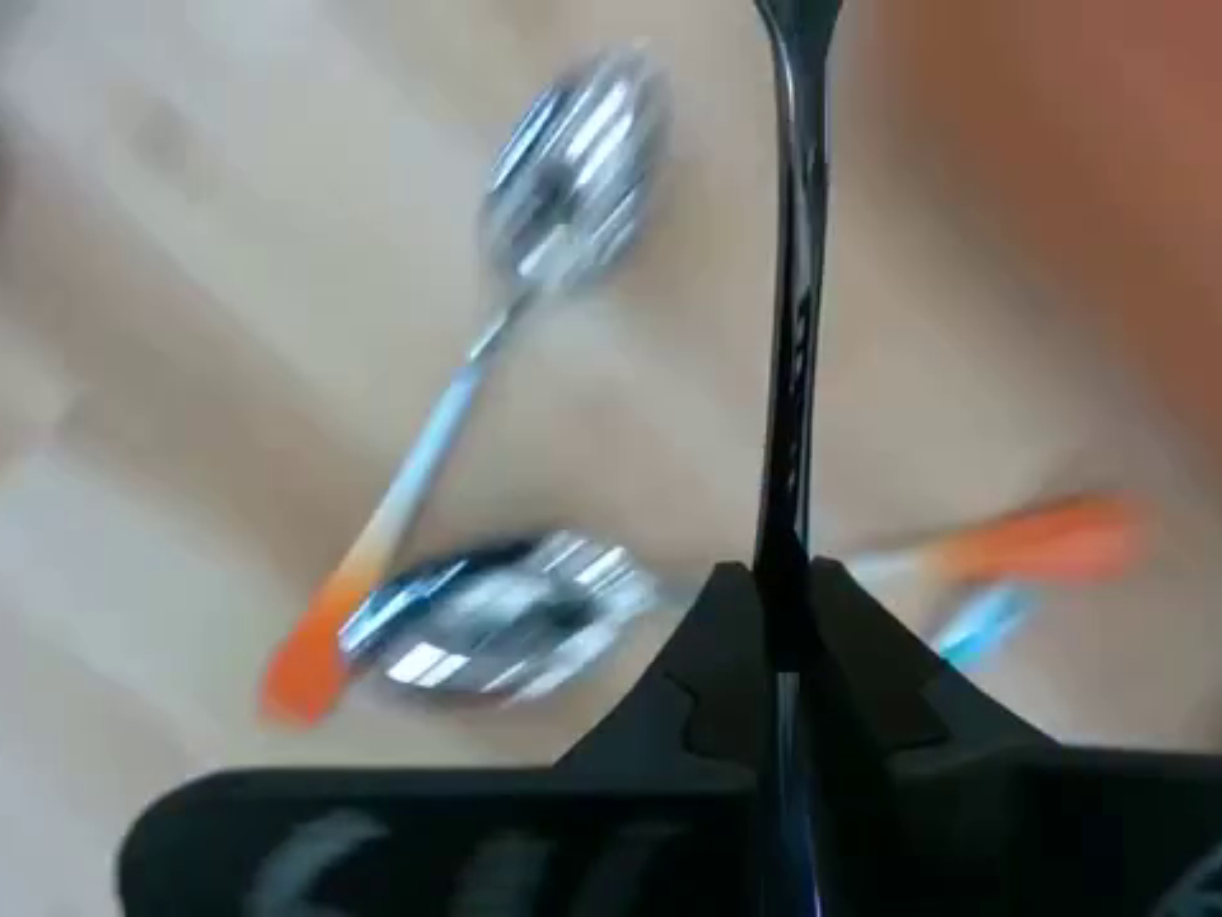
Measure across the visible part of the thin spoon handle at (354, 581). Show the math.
Real size ≈ 10.3 cm
Edges: (285, 720), (472, 346)
Size in the image = √((472 - 285)² + (720 - 346)²) = 418 px
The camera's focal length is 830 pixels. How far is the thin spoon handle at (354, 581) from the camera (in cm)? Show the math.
Depth = focal length · real size / size in the image = 830 · 10.3 / 418 = 20.5 cm
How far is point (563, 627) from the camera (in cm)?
20.8
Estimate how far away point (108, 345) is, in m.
0.19
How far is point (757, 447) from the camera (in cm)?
21.8
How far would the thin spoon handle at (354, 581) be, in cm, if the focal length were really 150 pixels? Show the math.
Depth = focal length · real size / size in the image = 150 · 10.3 / 418 = 3.7 cm
